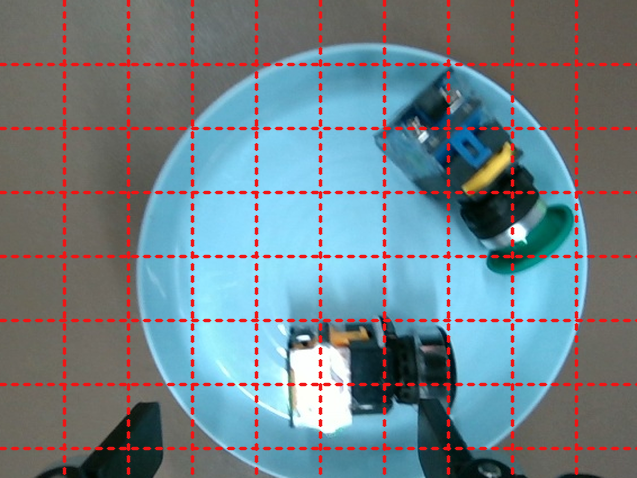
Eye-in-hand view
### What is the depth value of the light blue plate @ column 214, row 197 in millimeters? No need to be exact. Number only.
185

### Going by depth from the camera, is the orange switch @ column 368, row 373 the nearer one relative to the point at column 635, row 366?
Yes

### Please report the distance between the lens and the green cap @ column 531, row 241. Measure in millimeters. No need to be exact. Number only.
169

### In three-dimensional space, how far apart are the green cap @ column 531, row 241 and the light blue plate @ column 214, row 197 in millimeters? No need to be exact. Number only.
130

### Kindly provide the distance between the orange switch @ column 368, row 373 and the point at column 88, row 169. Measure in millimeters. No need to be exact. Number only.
143

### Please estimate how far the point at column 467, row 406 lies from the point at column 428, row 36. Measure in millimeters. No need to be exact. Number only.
167

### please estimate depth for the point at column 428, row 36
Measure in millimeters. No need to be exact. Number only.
187

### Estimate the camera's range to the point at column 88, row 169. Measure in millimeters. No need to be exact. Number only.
183

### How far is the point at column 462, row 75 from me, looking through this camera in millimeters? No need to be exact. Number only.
170

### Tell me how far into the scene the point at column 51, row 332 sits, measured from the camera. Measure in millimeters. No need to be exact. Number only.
190

